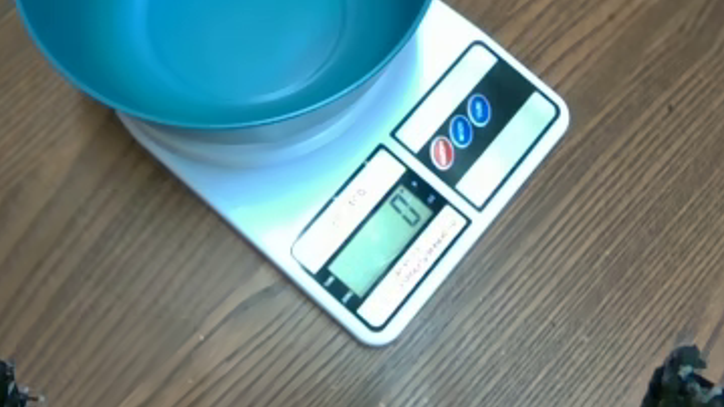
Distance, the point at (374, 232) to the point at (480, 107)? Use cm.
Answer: 8.1 centimetres
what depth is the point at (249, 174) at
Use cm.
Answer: 29.9 centimetres
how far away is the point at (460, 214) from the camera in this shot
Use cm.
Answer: 30.6 centimetres
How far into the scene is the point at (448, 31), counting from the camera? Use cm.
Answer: 32.3 centimetres
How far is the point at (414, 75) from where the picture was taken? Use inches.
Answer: 12.4 inches
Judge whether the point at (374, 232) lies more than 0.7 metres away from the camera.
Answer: No
